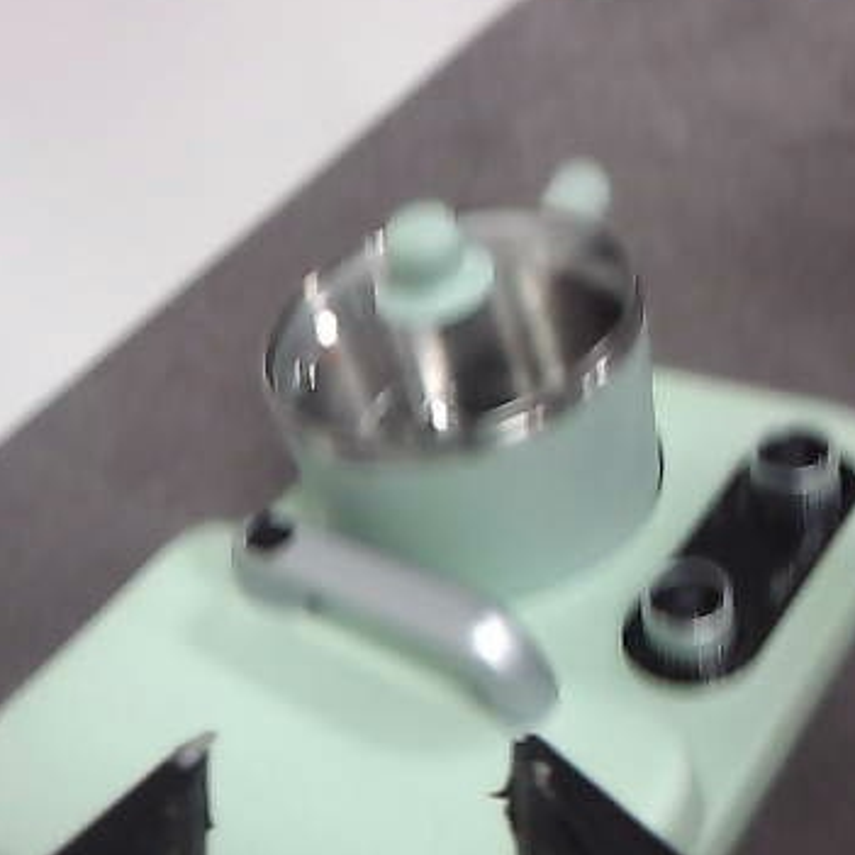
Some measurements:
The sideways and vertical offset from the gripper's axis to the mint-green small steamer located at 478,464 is 0.043 m right and 0.055 m down.
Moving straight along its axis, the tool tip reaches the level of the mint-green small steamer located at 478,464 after 0.281 m.
